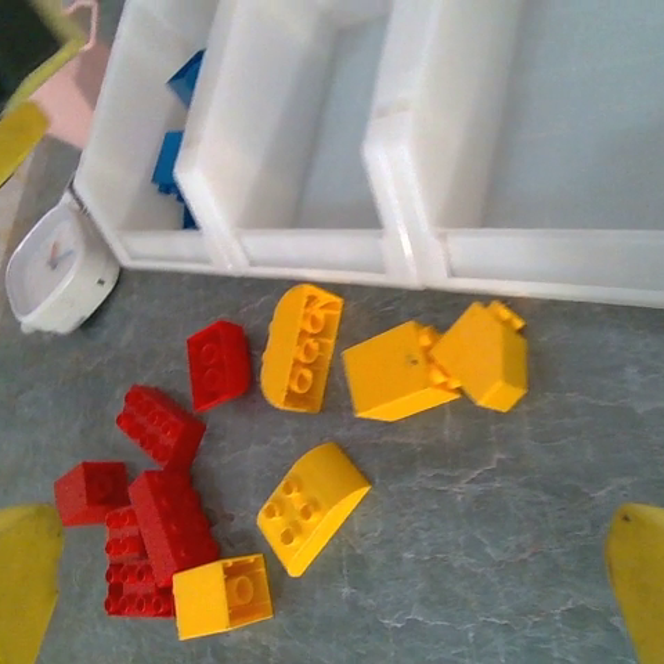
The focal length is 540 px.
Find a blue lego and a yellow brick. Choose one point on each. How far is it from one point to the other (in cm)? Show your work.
Blue lego: pixel (184, 79), depth ~ 32.5 cm
Yellow brick: pixel (323, 487), depth ~ 26.0 cm
Offset in the image plane ~ 24.2 cm
Depth offset = 32.5 - 26.0 = 6.5 cm
Straight-line distance = sqrt(offset in the image plane**2 + depth offset**2) = sqrt(24.2**2 + 6.5**2) = 25.1 cm
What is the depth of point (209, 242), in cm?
30.3
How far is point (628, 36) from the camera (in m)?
0.234
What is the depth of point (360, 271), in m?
0.252
